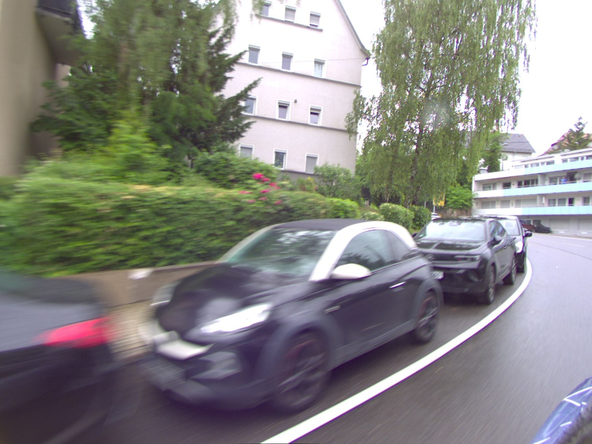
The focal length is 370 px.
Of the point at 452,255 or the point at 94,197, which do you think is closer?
the point at 94,197

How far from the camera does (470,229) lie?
943 centimetres

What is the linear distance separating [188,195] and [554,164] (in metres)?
56.7

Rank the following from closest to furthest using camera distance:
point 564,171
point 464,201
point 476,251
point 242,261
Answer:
point 242,261, point 476,251, point 564,171, point 464,201

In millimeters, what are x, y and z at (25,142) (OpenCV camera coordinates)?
(-8815, -2482, 11568)

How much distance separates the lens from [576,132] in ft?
221

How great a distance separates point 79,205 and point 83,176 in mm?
2311

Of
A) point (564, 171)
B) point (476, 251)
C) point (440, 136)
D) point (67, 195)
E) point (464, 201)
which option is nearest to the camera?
point (67, 195)

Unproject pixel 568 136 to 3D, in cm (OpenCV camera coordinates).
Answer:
(4803, -1452, 6688)

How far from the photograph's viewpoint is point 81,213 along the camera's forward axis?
5052 mm

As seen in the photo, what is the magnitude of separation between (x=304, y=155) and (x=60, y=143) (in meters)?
14.3

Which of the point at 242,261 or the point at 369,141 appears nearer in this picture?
the point at 242,261

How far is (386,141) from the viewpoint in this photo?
17970 mm

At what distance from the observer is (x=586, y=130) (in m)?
66.8

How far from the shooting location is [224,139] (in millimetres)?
17217

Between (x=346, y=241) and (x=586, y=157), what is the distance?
2519 inches

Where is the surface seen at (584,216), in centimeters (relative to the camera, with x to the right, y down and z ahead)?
(3596, -72, 4749)

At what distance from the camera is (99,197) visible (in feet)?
17.4

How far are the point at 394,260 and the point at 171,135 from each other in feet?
41.8

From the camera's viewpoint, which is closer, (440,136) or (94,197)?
(94,197)

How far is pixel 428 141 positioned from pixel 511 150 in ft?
222

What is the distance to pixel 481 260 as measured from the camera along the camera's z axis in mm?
6513

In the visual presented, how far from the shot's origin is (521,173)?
53.8 m
